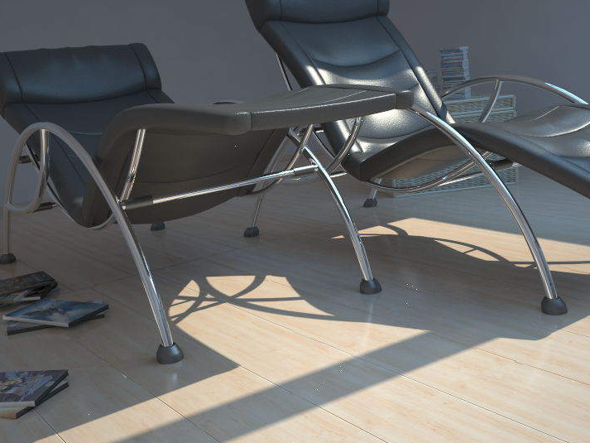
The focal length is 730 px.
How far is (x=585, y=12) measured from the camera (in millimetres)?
4261

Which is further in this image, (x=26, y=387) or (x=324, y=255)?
(x=324, y=255)

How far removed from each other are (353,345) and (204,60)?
13.2 ft

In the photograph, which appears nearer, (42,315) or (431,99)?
(42,315)

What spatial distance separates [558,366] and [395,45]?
6.58 feet

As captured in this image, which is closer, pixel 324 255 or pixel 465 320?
pixel 465 320

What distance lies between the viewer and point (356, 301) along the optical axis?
244cm

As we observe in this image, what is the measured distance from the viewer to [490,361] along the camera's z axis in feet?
6.14

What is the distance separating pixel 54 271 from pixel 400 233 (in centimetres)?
154

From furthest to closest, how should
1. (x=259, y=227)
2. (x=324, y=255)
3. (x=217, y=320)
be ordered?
(x=259, y=227) > (x=324, y=255) > (x=217, y=320)

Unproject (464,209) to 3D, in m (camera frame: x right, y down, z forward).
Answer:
(0.85, -0.06, 3.66)

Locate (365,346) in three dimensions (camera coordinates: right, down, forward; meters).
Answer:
(0.20, 0.35, 2.06)

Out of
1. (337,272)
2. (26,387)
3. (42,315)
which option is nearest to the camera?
(26,387)

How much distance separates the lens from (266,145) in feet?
8.92

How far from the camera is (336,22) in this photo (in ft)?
11.1

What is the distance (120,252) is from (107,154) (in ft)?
4.12

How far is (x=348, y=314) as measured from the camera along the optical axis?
233 centimetres

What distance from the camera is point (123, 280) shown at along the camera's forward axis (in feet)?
9.84

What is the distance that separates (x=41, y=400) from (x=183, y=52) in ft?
13.3

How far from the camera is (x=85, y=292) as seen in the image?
2.88 m

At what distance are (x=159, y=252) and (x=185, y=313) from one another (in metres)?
0.94

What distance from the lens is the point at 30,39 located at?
16.2 ft

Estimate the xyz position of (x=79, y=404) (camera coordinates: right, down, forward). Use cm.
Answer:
(-54, 46, 189)
